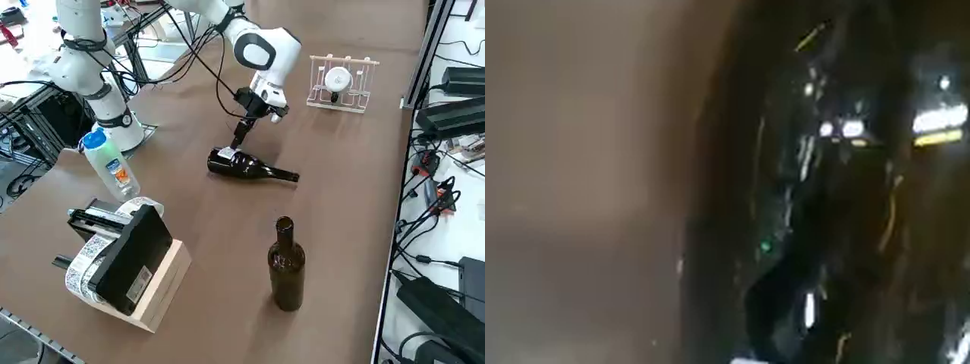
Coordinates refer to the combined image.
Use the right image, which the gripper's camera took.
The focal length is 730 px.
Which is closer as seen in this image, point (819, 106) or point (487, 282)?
point (819, 106)

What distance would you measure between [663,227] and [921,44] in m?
0.103

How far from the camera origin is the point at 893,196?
0.142 m

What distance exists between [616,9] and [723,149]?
0.050 m

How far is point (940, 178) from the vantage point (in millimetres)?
141

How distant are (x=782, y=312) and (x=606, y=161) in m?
0.070

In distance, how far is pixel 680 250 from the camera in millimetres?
220

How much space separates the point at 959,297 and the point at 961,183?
2.5cm

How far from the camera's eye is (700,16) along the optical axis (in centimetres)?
18.7

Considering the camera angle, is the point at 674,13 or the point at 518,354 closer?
the point at 674,13

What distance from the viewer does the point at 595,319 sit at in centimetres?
22.0

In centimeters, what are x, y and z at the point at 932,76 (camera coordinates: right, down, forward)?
(3.8, -1.9, 13.7)

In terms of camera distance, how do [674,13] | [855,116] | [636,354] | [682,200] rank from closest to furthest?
[855,116], [674,13], [682,200], [636,354]

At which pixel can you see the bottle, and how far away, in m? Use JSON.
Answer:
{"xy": [897, 123], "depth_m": 0.139}

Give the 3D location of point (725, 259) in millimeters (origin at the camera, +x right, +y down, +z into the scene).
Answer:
(0, 17, 156)

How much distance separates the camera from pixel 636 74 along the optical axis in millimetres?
188

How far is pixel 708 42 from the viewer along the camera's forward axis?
0.192 m

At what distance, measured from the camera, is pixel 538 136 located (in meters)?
0.184
